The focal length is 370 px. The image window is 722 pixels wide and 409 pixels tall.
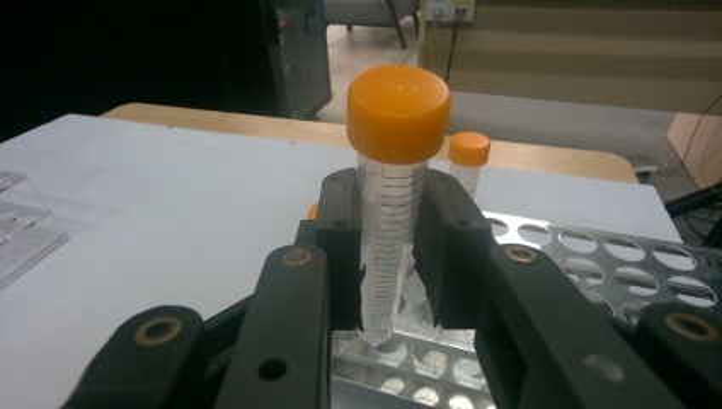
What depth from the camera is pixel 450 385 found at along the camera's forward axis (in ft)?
0.594

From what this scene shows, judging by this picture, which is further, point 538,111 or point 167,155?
point 538,111

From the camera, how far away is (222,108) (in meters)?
1.548

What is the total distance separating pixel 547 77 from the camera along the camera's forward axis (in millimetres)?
1350

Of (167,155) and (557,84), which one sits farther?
(557,84)

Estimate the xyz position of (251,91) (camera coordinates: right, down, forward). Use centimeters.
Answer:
(-46.4, -48.0, 156.7)

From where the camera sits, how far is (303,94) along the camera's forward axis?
6.145 feet

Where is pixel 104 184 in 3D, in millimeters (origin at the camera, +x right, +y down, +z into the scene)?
(-290, -22, 416)

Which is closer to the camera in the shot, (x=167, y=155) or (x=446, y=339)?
(x=446, y=339)

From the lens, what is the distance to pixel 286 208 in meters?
0.366

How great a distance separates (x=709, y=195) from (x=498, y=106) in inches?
47.02

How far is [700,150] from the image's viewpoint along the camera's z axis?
1469mm

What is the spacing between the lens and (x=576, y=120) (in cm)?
197.0

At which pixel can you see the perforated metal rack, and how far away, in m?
[596, 263], 0.196 m

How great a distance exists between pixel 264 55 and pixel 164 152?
1177 mm

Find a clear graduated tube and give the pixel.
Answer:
[390, 247]

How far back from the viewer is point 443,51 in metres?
1.438

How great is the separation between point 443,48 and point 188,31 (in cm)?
95.7

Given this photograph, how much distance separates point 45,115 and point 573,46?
1.674 meters
